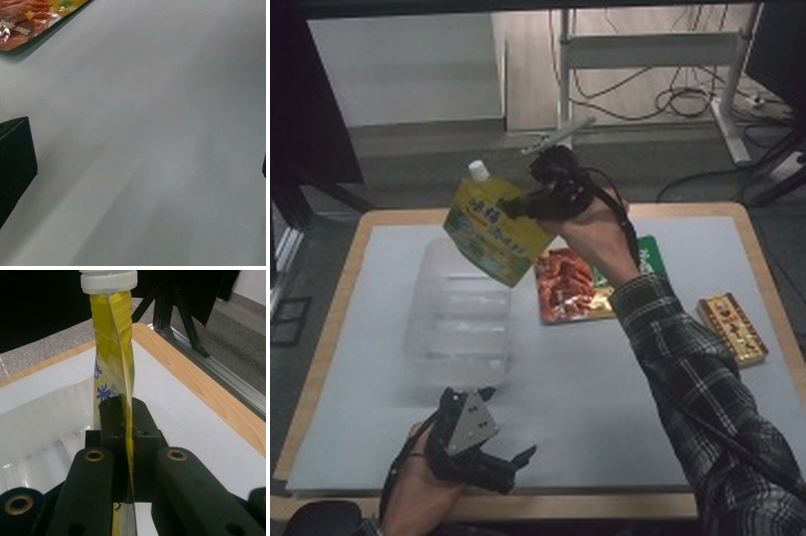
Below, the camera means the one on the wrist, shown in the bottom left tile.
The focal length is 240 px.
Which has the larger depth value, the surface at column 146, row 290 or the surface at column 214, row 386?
Looks like the surface at column 146, row 290.
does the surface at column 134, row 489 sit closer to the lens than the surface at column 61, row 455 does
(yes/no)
Yes
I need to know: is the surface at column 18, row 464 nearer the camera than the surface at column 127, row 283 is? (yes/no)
No
